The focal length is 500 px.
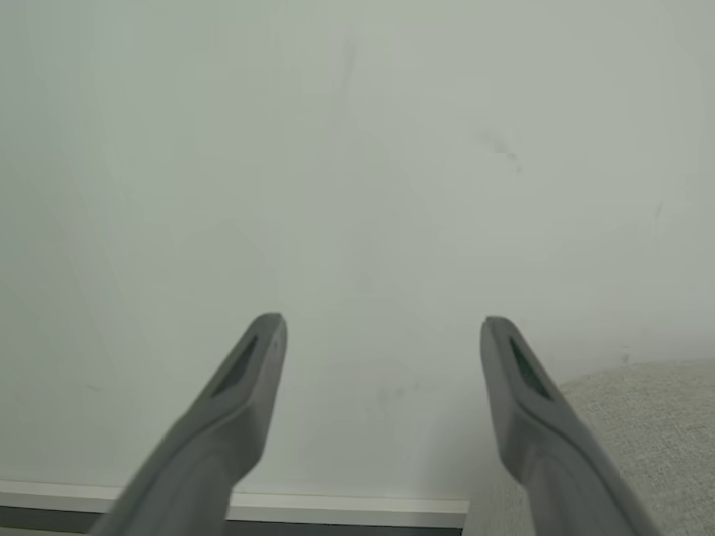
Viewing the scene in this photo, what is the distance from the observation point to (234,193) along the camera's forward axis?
37.9 cm

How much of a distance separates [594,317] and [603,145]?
0.448 ft

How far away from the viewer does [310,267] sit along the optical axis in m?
0.397

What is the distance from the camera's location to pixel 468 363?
419 mm

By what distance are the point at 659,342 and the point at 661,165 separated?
149mm

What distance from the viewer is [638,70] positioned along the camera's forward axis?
31.8 centimetres

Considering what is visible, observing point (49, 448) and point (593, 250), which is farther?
point (49, 448)

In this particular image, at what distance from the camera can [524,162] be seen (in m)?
0.349

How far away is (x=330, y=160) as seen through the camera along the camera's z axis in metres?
0.362

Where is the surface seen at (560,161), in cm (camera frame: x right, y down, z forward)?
(14.2, -7.5, 34.6)

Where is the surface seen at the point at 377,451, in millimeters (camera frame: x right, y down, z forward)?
(18, 175, 466)

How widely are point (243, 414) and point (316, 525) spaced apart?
490 mm

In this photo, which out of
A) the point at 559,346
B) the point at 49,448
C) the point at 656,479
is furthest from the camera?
the point at 49,448

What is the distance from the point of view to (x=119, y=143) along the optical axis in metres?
0.372

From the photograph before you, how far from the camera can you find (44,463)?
0.509 metres

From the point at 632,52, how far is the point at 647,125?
0.161 feet

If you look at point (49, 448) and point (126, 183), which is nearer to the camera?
point (126, 183)

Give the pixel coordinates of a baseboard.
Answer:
(96, 501)
